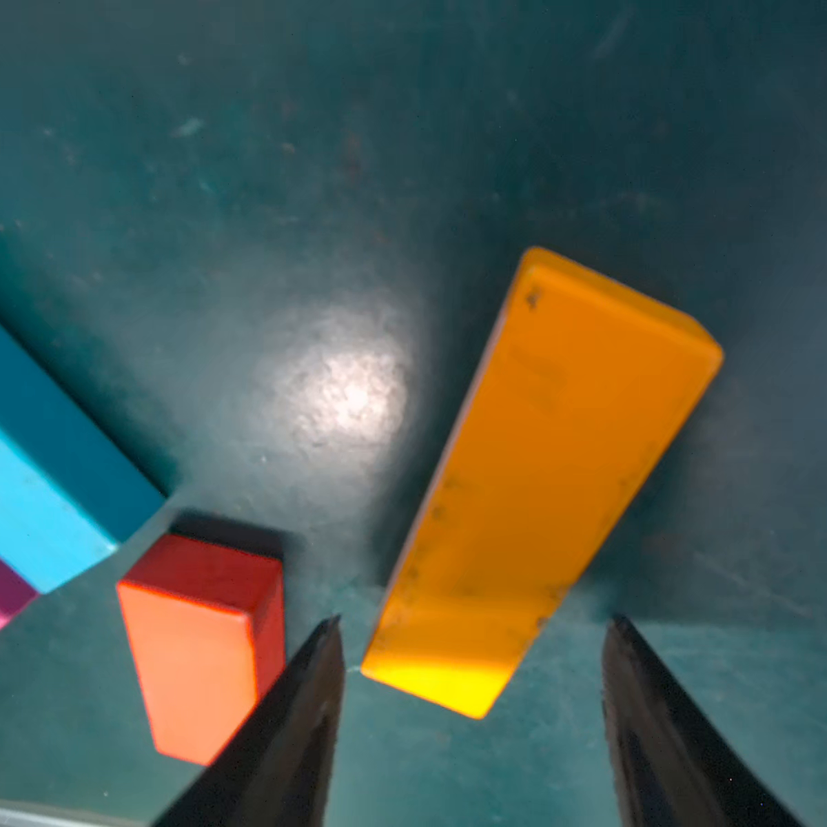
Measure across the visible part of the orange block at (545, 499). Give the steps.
Actual size: about 3.0 cm
Edge pixels: (443, 458), (613, 527)
Apparent size = sqrt((613 - 443)^2 + (527 - 458)^2) = 183 px
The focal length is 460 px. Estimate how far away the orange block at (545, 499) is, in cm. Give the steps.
Distance from the camera = focal length * actual size / apparent size = 460 * 3.0 / 183 = 7.5 cm
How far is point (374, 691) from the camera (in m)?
0.124
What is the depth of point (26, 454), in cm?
8.7
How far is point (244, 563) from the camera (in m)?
0.106
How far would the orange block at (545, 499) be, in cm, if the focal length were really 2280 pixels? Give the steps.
Distance from the camera = focal length * actual size / apparent size = 2280 * 3.0 / 183 = 37.4 cm
